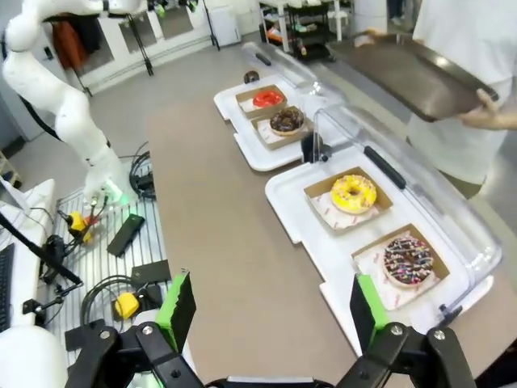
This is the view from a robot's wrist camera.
> If I drew a straight line from the chocolate donut near (408, 259) to the yellow donut near (352, 193), how long would it be? Give it in millimeters. Just the number.
196
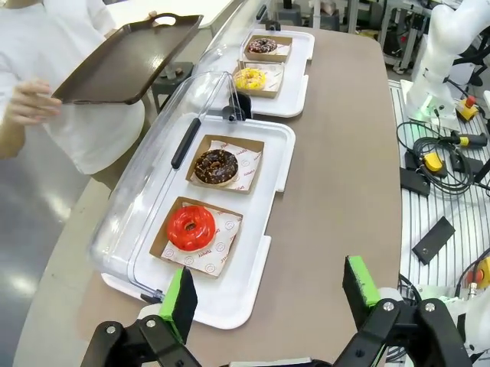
> If I drew a straight line from the cardboard box near (254, 145) to the chocolate donut near (217, 167), how long would it be? Give it in millimeters. Just the number.
102
